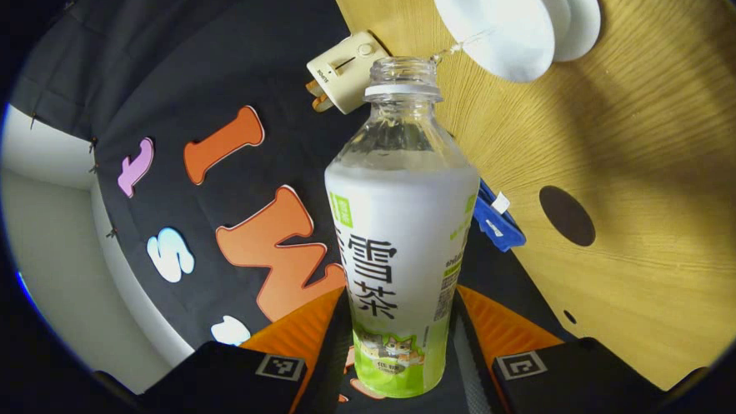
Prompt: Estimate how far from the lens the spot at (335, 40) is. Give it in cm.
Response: roughly 56.9 cm

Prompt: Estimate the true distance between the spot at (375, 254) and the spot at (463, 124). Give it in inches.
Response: roughly 15.0 in

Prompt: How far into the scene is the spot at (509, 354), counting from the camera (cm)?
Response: roughly 7.2 cm

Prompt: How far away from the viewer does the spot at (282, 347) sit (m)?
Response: roughly 0.088 m

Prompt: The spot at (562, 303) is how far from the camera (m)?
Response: roughly 0.466 m

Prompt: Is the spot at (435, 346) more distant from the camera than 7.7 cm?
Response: yes

